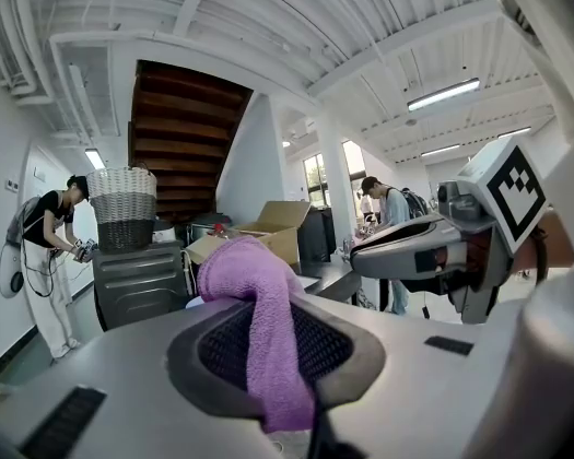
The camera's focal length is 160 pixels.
**Question:** Which object, the point at 284,252 or the point at 412,122, has more distance to the camera?
**Answer:** The point at 412,122.

**Question:** Please verify whether the lens is less than 0.8 feet from the point at 229,267.
**Answer:** Yes.

**Question:** depth from camera for the point at 336,169
Use feet.
**Answer:** 6.7 feet.

**Question:** I want the depth gap: how far behind the point at 408,228 is the point at 397,159 (feet)?
**Answer:** 15.7 feet.

**Question:** What's the as-the-crow-flies distance from the point at 408,228 to the point at 412,122 (feet)?
**Answer:** 11.8 feet.

**Question:** distance camera the point at 150,107
Use feet.
**Answer:** 3.5 feet.

